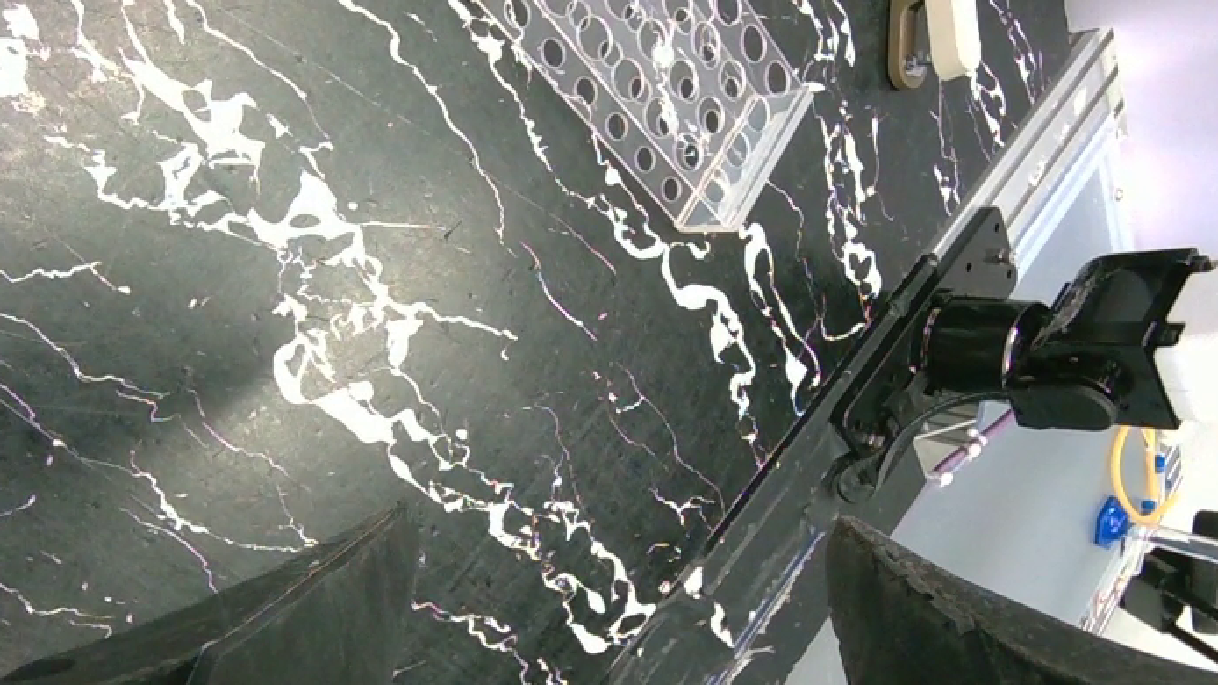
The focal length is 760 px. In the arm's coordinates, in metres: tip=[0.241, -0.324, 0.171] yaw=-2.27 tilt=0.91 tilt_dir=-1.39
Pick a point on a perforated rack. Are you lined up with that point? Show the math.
Perforated rack: pixel (669, 69)
Where the gripper would land if lowered vertically: (343, 404)
Offset right in the picture: about 0.142 m
Offset up in the picture: about 0.127 m
Picture right, in the arm's axes = (cos(yaw), sin(yaw)) = (cos(-2.27), sin(-2.27)) = (-0.644, -0.765)
Picture up, in the arm's axes = (-sin(yaw), cos(yaw)) = (0.765, -0.644)
Move = offset right * picture right + offset up * picture up = 0.142 * (-0.644, -0.765) + 0.127 * (0.765, -0.644) = (0.006, -0.190) m
Goal = tip + move = (0.241, -0.324) + (0.006, -0.190) = (0.247, -0.514) m
Distance to move = sqrt(0.006^2 + (-0.190)^2) = 0.190 m
Lined up (within 0.02 m)? 0.190 >= 0.02, so no
